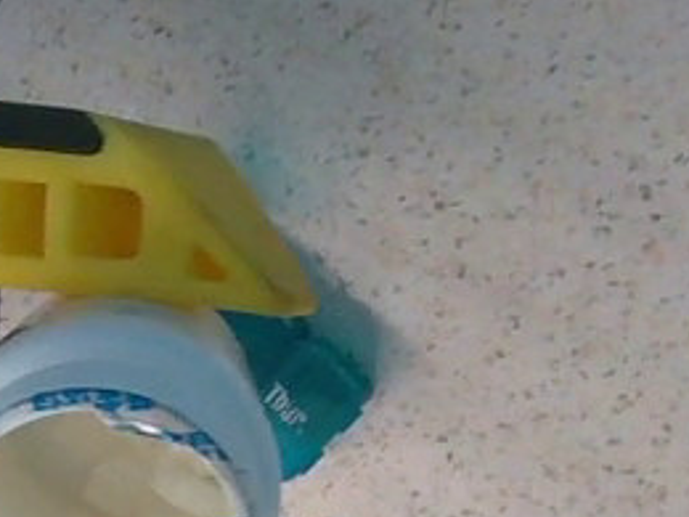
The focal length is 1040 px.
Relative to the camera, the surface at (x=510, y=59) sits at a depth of 321 millimetres.
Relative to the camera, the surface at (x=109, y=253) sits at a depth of 147 millimetres.
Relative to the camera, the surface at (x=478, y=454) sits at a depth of 322 millimetres.
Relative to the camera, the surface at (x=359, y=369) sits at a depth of 327 millimetres.
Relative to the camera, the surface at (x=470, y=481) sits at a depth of 323 millimetres.
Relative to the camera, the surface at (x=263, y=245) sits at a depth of 154 millimetres.
